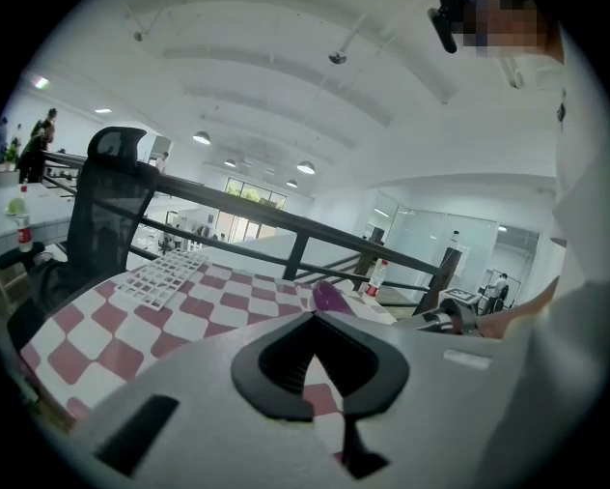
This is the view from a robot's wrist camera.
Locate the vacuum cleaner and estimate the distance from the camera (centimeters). Not visible.
